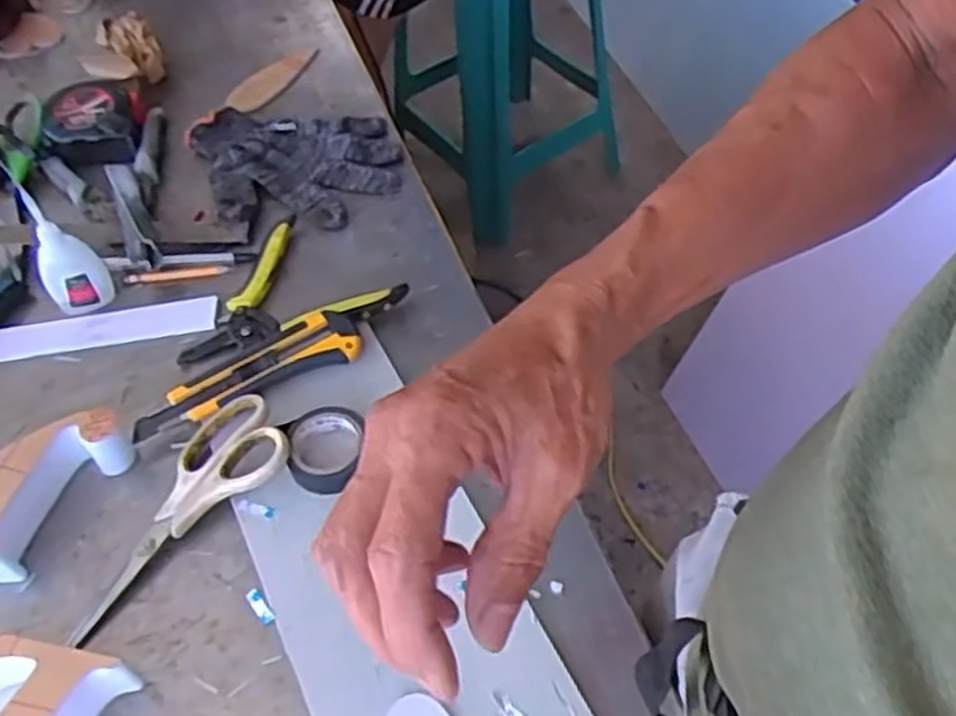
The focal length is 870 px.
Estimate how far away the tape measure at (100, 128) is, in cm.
80.5
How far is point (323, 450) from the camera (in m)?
0.575
